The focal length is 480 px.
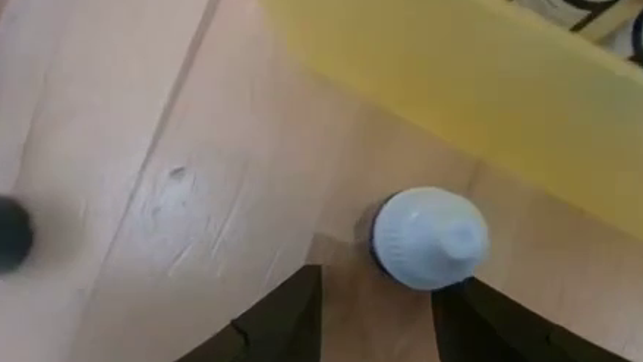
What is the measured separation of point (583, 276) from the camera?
110 millimetres

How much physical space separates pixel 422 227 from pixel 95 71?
83 mm

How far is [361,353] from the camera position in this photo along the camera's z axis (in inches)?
4.22

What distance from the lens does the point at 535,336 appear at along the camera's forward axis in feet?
0.222

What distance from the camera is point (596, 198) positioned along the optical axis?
9.8cm

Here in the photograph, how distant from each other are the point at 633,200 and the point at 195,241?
0.091 m

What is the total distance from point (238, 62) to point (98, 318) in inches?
2.64

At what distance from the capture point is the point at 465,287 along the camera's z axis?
8.9 cm

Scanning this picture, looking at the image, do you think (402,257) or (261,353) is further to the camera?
(402,257)

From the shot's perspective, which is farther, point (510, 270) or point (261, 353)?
point (510, 270)

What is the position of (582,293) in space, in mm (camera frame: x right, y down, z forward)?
(63, 27, 110)

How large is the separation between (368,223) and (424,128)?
0.026 metres

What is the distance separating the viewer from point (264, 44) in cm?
11.5

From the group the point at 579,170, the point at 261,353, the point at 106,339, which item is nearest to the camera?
the point at 261,353

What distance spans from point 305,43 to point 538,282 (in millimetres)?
76

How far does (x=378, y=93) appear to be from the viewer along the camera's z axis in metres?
0.105

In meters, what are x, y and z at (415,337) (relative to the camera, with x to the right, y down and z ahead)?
(0.022, 0.036, 0.108)

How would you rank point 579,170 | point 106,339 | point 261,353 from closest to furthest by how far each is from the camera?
point 261,353 < point 579,170 < point 106,339

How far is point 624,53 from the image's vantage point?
97 mm

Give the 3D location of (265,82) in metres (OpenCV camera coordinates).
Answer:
(-0.013, -0.023, 0.114)

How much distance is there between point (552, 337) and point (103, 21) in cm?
11.5

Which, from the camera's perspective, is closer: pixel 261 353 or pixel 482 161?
pixel 261 353

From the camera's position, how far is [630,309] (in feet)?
0.360
